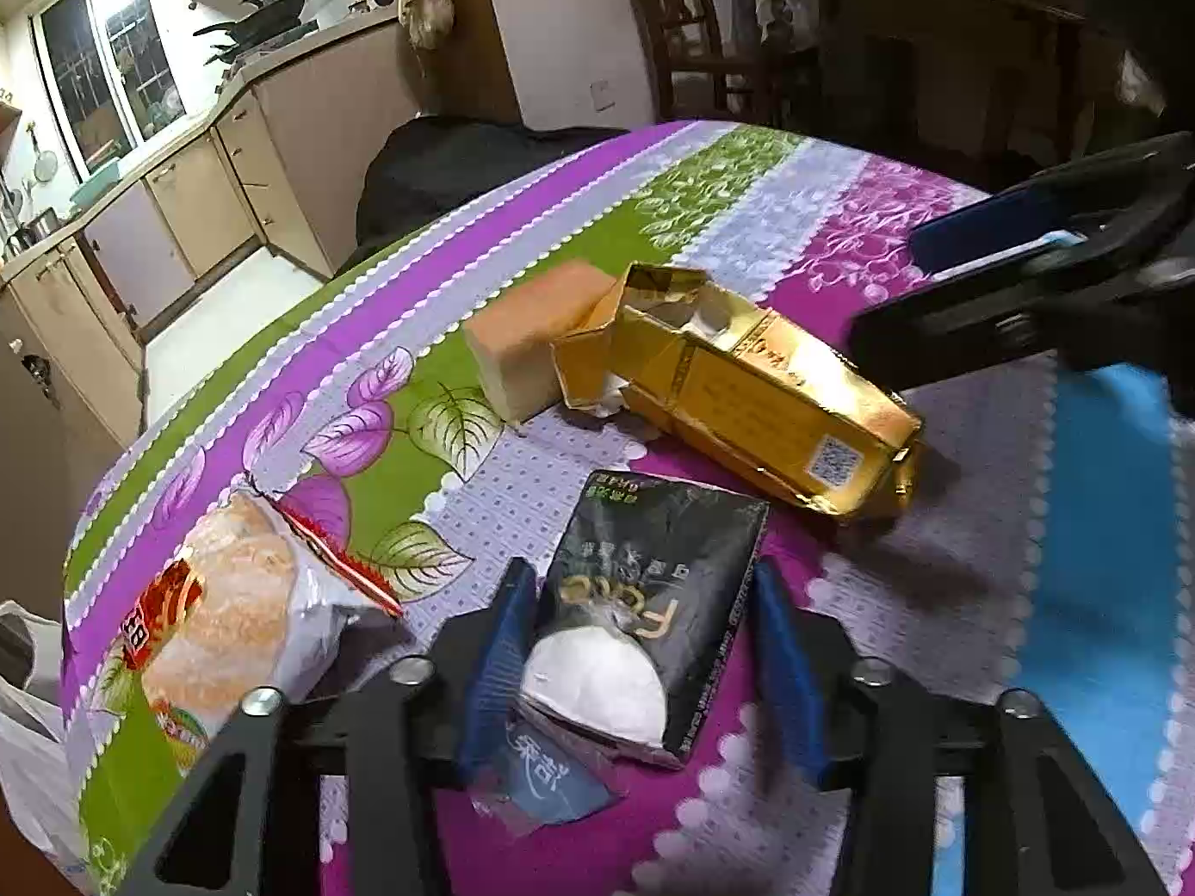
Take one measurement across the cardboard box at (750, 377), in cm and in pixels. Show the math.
True size ≈ 4.5 cm
Opposite edges: (715, 459), (778, 314)
Apparent size = sqrt((778 - 715)^2 + (459 - 314)^2) = 158 px
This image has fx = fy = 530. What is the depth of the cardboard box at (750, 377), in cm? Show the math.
Distance from the camera = focal length * true size / apparent size = 530 * 4.5 / 158 = 15.1 cm
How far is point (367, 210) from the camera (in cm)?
108.2
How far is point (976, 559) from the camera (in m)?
0.119
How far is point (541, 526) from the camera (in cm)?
15.0
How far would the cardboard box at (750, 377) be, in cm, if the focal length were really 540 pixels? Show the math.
Distance from the camera = focal length * true size / apparent size = 540 * 4.5 / 158 = 15.4 cm
